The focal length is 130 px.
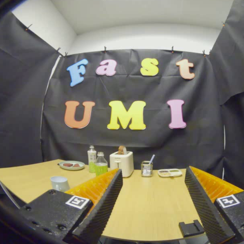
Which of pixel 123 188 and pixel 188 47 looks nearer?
pixel 123 188

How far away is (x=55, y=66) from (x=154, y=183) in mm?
1778

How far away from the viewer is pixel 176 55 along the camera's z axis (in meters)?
1.175

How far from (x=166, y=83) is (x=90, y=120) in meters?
0.819

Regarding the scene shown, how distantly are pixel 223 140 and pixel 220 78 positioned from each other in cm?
64.9

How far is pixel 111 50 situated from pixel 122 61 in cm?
28.4

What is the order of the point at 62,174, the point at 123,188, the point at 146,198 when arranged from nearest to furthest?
the point at 146,198 → the point at 123,188 → the point at 62,174

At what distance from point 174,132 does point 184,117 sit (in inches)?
6.96

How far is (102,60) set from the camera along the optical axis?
4.388 ft

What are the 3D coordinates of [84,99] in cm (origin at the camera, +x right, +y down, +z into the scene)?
(-39.2, -25.5, 125.8)

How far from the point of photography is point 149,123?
1095 millimetres

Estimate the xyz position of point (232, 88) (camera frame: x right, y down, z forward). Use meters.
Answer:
(0.808, -0.290, 0.675)

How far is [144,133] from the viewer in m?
1.085

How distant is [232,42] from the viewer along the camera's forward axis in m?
0.514

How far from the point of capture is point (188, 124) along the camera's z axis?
100.6 centimetres

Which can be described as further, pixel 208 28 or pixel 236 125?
pixel 208 28

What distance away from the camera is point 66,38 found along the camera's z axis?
181.7cm

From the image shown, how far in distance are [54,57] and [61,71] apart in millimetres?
277

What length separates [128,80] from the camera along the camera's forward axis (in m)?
1.221

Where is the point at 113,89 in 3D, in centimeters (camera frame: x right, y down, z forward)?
(-8.9, -36.3, 122.9)

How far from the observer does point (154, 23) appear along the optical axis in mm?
1652

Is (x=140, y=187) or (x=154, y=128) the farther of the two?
(x=154, y=128)

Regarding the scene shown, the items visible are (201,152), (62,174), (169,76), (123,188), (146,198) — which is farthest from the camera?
(169,76)
